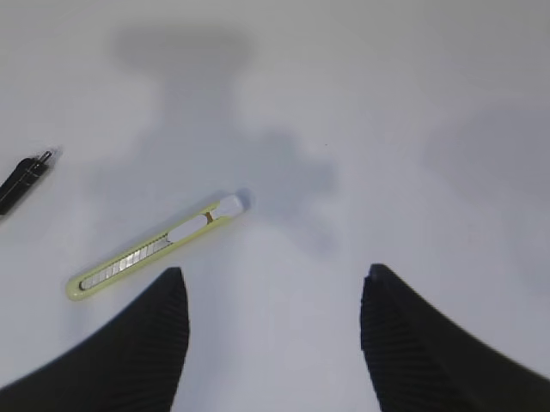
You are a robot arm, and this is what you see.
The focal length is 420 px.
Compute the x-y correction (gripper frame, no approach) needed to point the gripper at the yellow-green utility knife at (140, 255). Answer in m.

left by 0.084 m, then down by 0.081 m

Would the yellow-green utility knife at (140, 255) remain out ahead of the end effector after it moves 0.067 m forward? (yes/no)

yes

